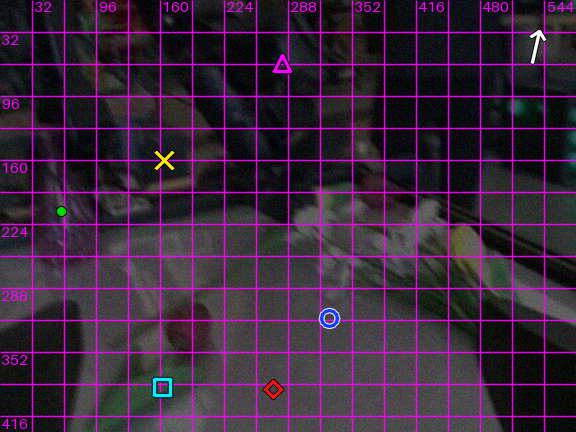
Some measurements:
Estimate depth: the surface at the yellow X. 273.9 cm
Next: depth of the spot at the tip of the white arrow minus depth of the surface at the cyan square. 341.0 cm
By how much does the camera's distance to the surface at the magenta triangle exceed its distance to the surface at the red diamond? 14.0 cm
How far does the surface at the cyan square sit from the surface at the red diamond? 7.4 cm
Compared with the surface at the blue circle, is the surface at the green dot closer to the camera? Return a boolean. false
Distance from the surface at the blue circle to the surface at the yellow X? 233.9 cm
